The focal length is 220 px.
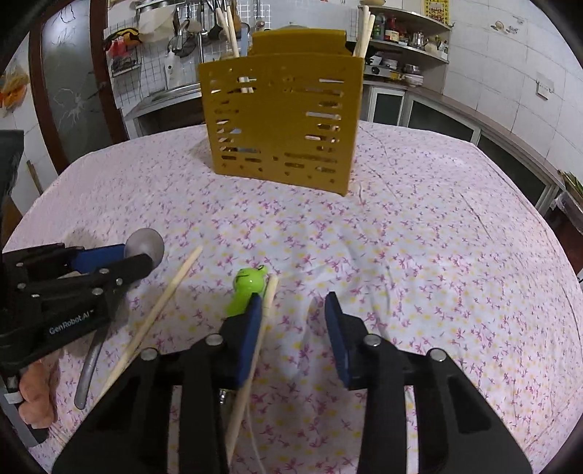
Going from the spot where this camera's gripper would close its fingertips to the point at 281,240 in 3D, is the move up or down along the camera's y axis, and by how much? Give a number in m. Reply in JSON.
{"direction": "up", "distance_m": 0.036}

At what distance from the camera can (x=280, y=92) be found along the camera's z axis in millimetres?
160

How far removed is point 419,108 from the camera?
1.046 m

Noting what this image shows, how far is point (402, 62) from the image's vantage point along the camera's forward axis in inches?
49.17

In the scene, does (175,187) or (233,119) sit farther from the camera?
(175,187)

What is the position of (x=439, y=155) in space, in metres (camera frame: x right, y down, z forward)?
(0.238, -0.135, 0.287)

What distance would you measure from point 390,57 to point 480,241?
1902mm

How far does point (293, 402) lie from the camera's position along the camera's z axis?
95mm

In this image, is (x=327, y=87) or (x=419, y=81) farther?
(x=419, y=81)

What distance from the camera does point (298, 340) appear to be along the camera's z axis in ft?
0.393

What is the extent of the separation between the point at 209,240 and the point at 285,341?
3.95 inches

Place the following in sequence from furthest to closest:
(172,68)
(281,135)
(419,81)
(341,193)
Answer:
(419,81) → (172,68) → (341,193) → (281,135)

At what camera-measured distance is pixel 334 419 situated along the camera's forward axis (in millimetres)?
87

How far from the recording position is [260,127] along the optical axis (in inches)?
7.47

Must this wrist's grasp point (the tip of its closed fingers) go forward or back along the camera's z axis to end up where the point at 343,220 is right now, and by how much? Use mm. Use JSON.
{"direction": "forward", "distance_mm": 56}

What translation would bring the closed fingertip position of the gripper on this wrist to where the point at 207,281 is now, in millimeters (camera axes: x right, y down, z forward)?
(-60, -7, 17)

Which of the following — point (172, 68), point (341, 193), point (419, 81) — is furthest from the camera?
point (419, 81)

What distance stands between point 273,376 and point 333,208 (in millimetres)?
144

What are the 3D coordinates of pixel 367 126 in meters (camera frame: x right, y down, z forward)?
(0.133, -0.201, 0.348)

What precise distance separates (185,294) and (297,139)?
0.157 m

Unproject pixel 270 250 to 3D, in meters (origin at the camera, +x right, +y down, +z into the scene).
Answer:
(-0.016, 0.008, 0.165)

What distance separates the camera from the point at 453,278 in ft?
0.462

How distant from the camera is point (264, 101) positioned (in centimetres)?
17.0

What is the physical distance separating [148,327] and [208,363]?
0.288ft

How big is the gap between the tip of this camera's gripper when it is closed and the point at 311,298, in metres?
0.014

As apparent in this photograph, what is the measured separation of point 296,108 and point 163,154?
0.239 meters

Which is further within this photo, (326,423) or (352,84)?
(352,84)
